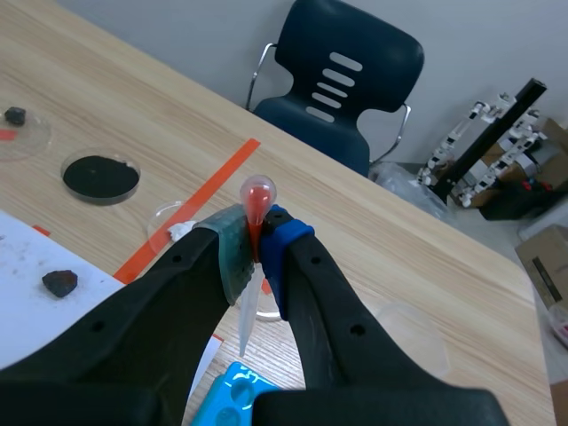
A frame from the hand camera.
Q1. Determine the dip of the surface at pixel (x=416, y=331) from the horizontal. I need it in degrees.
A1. 7 degrees

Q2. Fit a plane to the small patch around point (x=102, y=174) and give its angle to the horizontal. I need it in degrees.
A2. 1 degree

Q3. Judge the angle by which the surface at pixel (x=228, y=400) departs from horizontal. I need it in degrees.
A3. 5 degrees

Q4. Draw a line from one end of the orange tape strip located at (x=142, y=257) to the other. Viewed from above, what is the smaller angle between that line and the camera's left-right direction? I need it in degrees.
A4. 65 degrees

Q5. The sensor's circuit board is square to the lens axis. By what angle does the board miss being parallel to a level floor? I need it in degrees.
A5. 44 degrees

